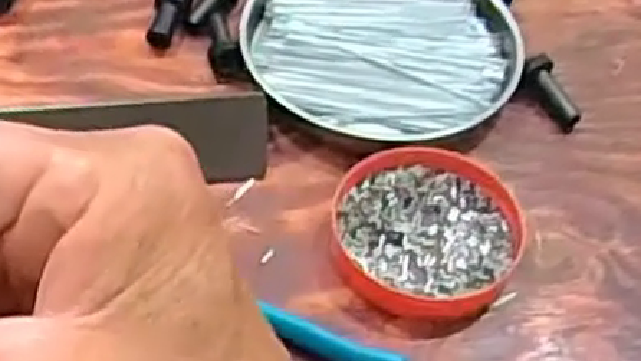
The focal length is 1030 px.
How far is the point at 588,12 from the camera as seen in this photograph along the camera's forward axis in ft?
1.900

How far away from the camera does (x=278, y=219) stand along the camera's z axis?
462 mm

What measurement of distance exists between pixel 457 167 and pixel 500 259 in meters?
0.051

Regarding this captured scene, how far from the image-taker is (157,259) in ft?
0.586

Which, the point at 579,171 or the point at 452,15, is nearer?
the point at 579,171

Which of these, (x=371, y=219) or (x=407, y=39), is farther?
(x=407, y=39)

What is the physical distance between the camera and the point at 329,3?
55.1 centimetres

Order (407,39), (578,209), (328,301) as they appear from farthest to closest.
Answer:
(407,39), (578,209), (328,301)

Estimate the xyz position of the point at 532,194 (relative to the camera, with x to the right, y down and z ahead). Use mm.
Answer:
(97, 7, 495)

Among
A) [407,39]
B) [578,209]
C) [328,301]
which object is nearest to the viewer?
[328,301]

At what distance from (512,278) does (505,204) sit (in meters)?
0.034

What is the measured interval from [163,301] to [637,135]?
0.394 meters

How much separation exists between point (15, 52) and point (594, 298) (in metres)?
0.300

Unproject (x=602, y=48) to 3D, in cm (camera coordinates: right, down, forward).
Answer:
(14.5, -6.8, 56.1)

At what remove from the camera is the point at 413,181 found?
18.73 inches

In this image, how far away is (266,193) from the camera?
0.472m

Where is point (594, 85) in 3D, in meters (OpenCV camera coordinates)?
(0.136, -0.047, 0.542)

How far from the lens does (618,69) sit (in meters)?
0.551

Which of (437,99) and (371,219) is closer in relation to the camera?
(371,219)

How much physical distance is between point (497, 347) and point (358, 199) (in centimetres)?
8.9

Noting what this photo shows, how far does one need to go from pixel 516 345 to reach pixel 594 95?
161 millimetres

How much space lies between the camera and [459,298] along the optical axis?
0.439 metres

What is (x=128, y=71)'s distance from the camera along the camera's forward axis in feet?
1.694
